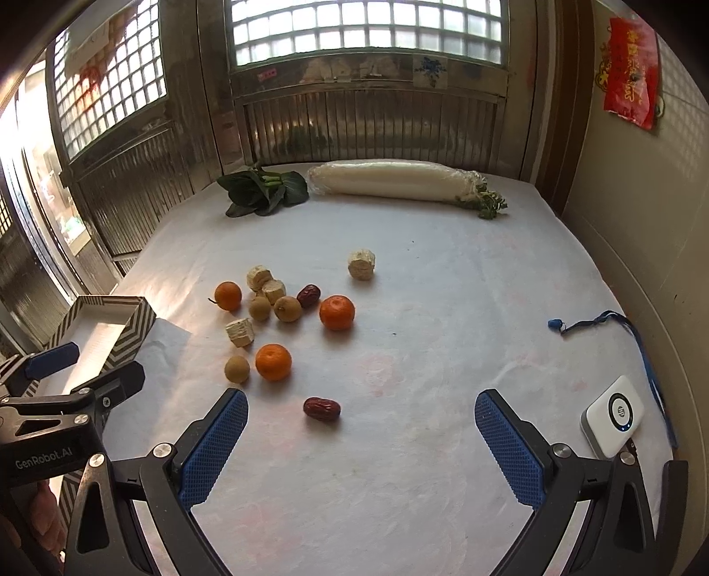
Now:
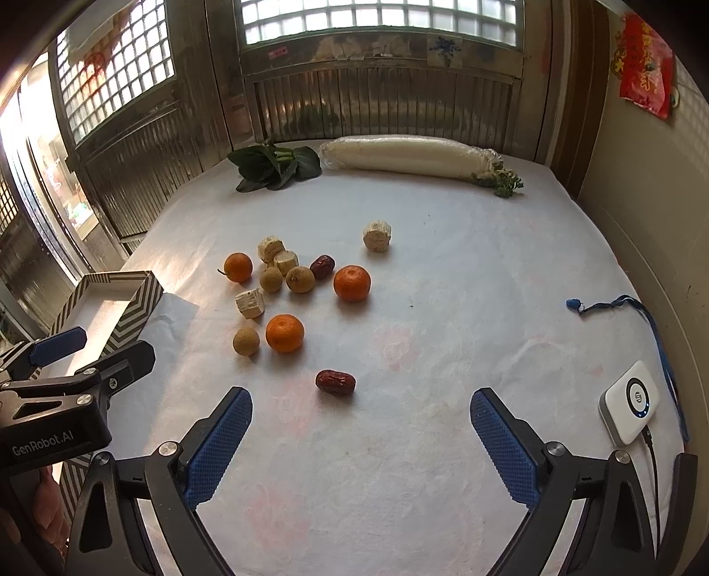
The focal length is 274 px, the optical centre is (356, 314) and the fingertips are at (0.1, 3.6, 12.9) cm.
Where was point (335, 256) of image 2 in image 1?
[321, 285]
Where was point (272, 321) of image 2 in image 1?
[261, 350]
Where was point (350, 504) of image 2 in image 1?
[337, 521]
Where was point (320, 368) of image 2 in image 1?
[306, 395]
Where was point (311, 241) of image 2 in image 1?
[298, 267]
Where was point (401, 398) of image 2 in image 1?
[384, 422]
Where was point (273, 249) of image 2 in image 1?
[261, 278]
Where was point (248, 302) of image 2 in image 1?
[238, 331]
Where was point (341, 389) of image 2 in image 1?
[327, 416]
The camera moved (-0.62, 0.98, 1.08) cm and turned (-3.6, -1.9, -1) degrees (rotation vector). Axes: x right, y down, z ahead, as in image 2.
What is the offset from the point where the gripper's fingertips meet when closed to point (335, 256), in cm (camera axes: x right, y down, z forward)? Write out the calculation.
In image 1: (321, 285)
Lens distortion: too large to triangulate
Estimated depth ≈ 29.6 cm
Right of the camera = (x − centre x) × depth ÷ focal length = (335 − 356) × 29.6 ÷ 274 = -2.3 cm
Down from the camera = (y − centre y) × depth ÷ focal length = (256 − 314) × 29.6 ÷ 274 = -6.3 cm
Offset = (right, down, depth) − fingertips = (-2.3, -6.3, 29.6) − (0.1, 3.6, 12.9) = (-2.4, -9.9, 16.7) cm
If I closed now, would that point be between the fingertips? no
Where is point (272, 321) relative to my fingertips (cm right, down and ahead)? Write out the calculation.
In image 1: (261, 350)
Lens distortion: too large to triangulate
Estimated depth ≈ 21.6 cm
Right of the camera ≈ -6.9 cm
Down from the camera ≈ 0.6 cm
Offset = (right, down, depth) − fingertips = (-6.9, 0.6, 21.6) − (0.1, 3.6, 12.9) = (-7.0, -3.0, 8.7) cm
If I closed now, would that point be between the fingertips? no
